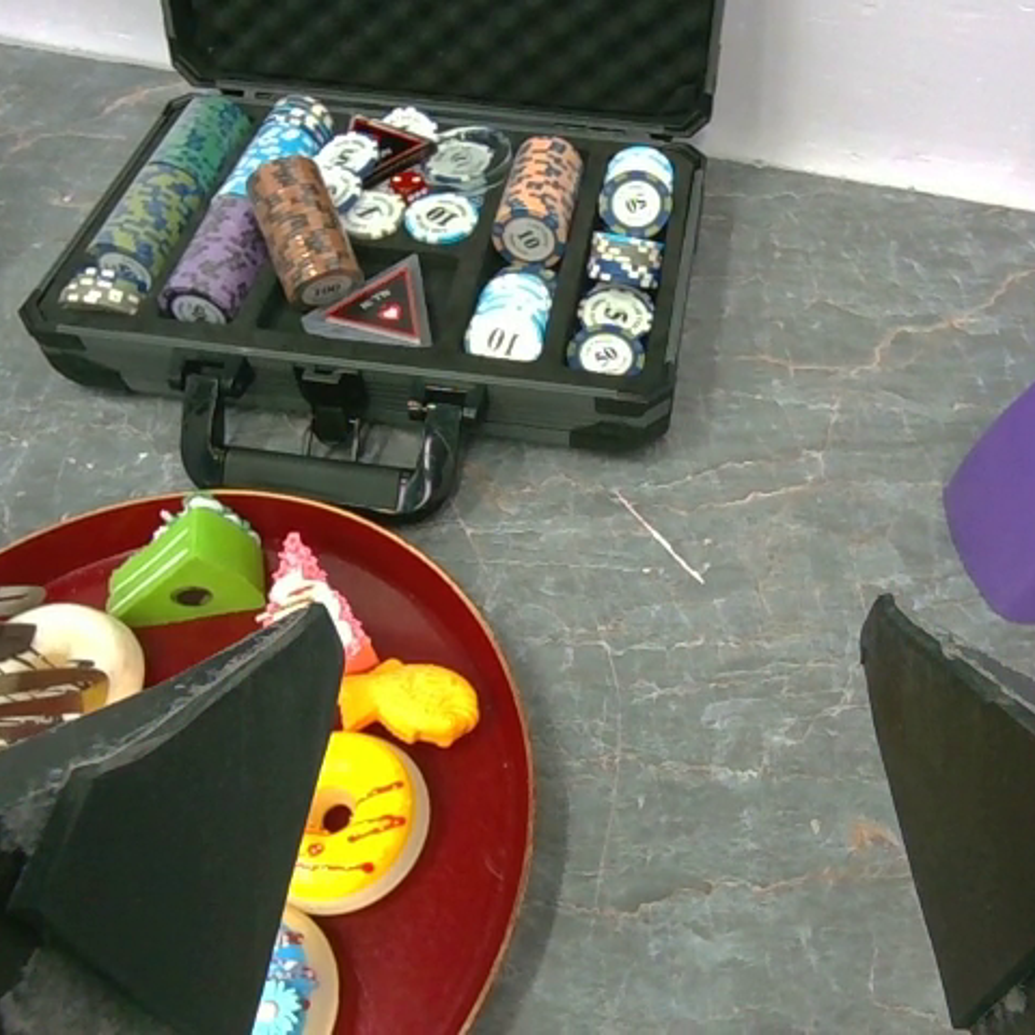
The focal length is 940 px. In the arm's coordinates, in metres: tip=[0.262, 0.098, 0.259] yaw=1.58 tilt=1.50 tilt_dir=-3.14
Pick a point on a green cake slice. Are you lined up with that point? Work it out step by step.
Green cake slice: at (192, 576)
Spot straight below the gripper: (593, 940)
Offset right in the image ≈ -0.175 m
Offset up in the image ≈ 0.139 m
Image right, in the arm's axes = (cos(yaw), sin(yaw)) = (cos(1.58), sin(1.58)) = (-0.009, 1.000)
Image up, in the arm's axes = (-sin(yaw), cos(yaw)) = (-1.000, -0.009)
Move = offset right × image right + offset up × image up = -0.175 × (-0.009, 1.000) + 0.139 × (-1.000, -0.009) = (-0.137, -0.176) m
Target = tip + move = (0.262, 0.098) + (-0.137, -0.176) = (0.125, -0.078) m
Distance to move = √((-0.137)² + (-0.176)²) = 0.223 m
Lined up (within 0.02 m)? 0.223 ≥ 0.02, so no
